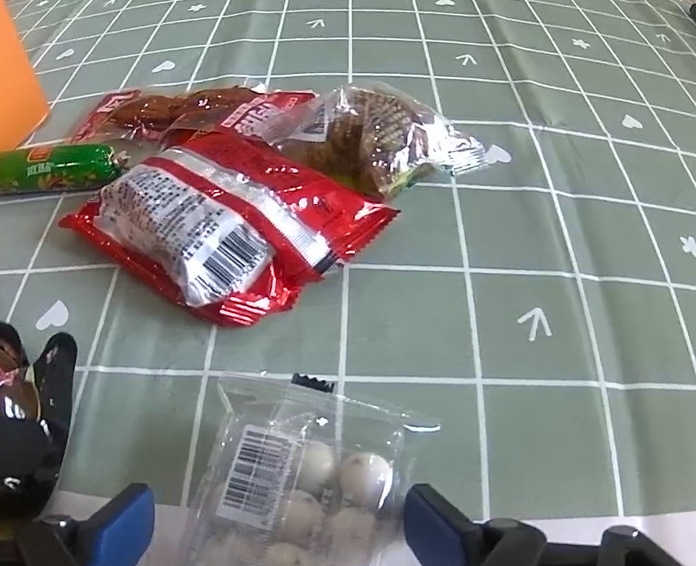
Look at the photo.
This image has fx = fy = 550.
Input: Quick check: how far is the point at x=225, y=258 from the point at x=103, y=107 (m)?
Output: roughly 0.167 m
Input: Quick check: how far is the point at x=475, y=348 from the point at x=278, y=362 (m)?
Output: roughly 0.070 m
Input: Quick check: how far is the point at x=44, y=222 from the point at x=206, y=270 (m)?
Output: roughly 0.110 m
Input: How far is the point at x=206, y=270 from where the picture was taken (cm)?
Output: roughly 19.1 cm
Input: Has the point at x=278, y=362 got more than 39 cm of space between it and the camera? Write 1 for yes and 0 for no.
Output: 0
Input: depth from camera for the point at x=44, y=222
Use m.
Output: roughly 0.239 m
